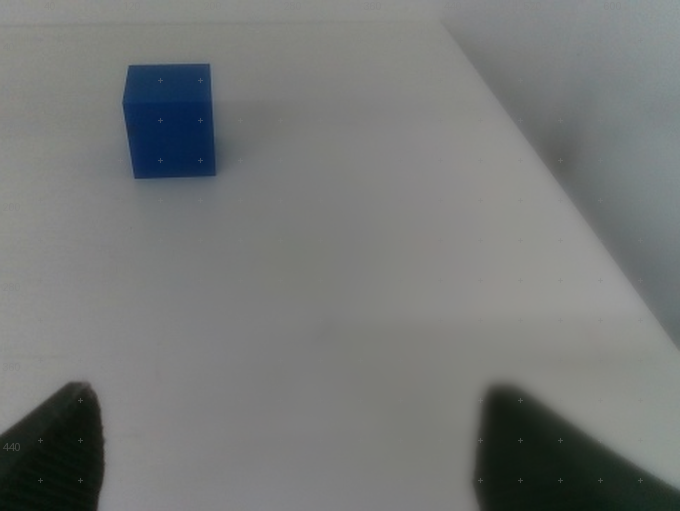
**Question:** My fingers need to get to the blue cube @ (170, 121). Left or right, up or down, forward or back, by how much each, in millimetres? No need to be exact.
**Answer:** left by 58mm, then up by 18mm, then forward by 274mm

